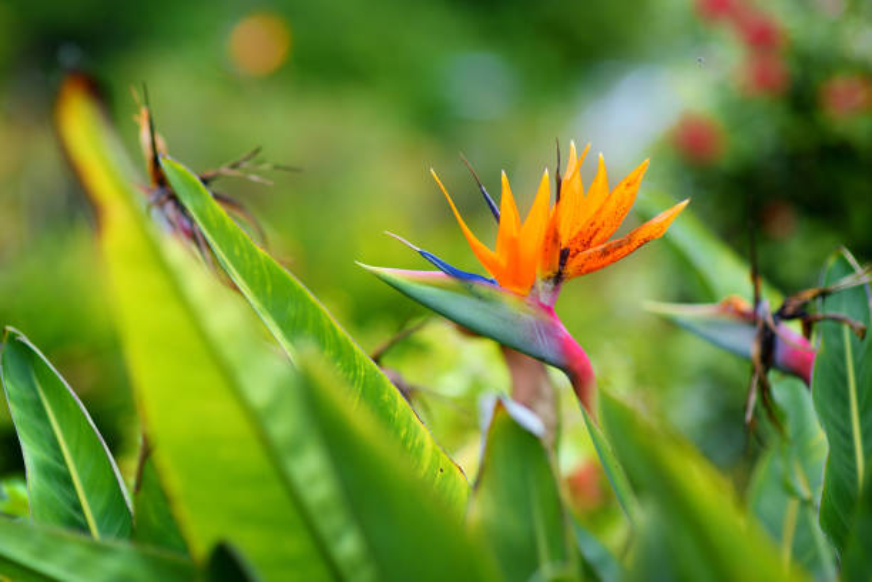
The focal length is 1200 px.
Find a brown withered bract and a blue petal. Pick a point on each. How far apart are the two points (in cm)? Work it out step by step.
Brown withered bract: at (777, 333), depth ≈ 90.0 cm
Blue petal: at (443, 264), depth ≈ 82.3 cm
Gap across the image ≈ 25.5 cm
Depth gap = 90.0 - 82.3 = 7.7 cm
Straight-line distance = √(gap across the image² + depth gap²) = √(25.5² + 7.7²) = 26.6 cm
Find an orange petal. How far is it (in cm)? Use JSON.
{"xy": [620, 244], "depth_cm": 83.1}
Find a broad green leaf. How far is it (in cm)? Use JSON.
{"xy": [184, 373], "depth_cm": 62.0}
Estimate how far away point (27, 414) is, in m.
0.824
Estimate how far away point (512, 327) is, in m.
0.815
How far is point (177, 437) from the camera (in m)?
0.630
